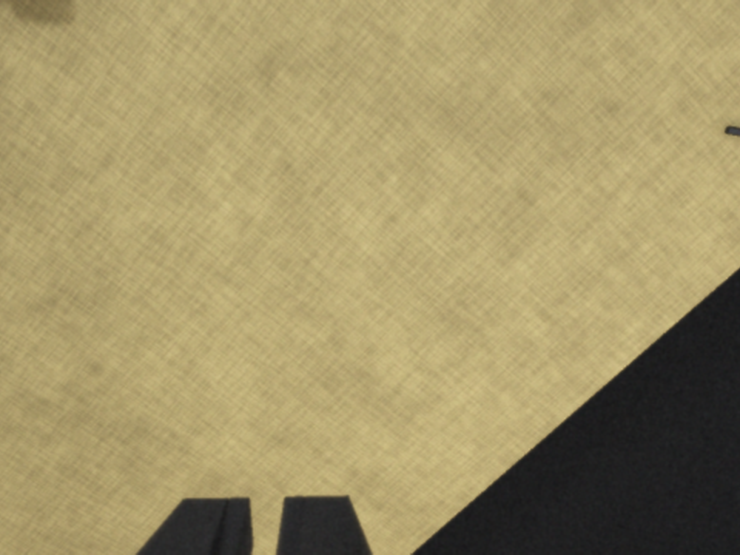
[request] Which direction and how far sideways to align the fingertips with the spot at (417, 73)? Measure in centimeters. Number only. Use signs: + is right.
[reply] 4.3
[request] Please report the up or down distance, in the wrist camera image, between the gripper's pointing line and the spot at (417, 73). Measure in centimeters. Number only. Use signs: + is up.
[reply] 3.1
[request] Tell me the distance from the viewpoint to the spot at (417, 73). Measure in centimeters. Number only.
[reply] 36.5
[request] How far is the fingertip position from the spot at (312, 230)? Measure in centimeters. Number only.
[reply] 32.5
